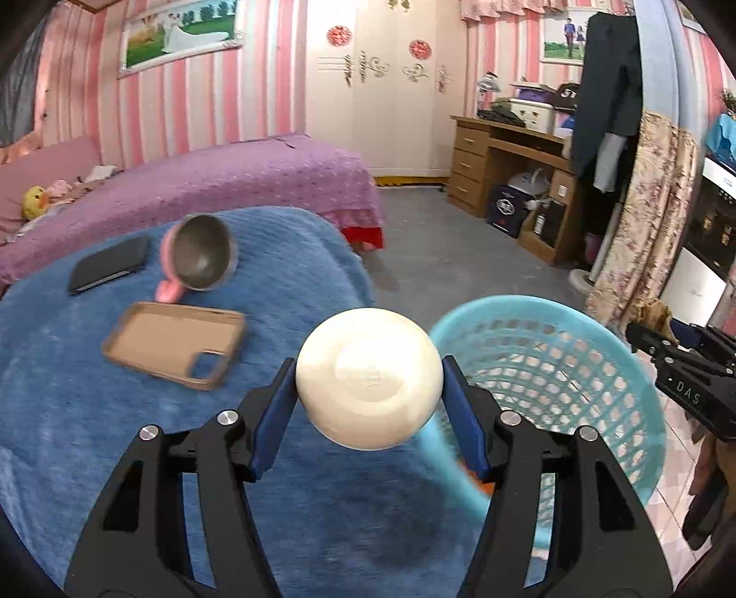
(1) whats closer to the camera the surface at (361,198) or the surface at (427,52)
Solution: The surface at (361,198).
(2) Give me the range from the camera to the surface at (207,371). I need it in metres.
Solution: 0.18 m.
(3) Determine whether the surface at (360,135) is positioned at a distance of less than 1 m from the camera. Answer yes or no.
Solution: No.
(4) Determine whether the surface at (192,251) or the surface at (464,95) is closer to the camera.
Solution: The surface at (192,251).
